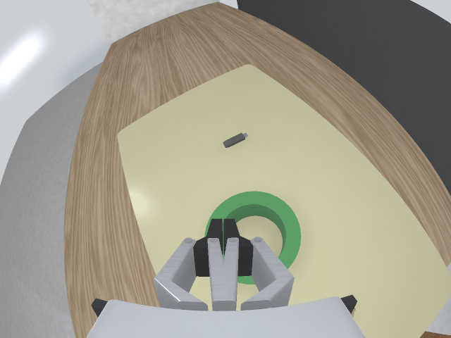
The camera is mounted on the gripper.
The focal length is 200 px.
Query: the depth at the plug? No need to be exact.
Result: 34 centimetres
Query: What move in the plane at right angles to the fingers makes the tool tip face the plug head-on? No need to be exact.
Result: right 2 centimetres; up 6 centimetres
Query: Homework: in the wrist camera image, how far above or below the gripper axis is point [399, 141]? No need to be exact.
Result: up 8 centimetres
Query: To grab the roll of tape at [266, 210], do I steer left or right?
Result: right
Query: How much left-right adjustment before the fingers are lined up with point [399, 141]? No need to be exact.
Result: right 34 centimetres
